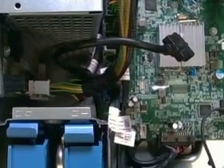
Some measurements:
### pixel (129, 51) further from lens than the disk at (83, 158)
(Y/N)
Y

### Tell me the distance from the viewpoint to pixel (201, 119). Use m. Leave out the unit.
0.323

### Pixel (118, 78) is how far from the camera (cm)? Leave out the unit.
24.8

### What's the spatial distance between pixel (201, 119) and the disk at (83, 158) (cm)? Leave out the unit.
18.3

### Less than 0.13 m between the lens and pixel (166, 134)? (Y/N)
N

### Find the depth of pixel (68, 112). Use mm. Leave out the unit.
174

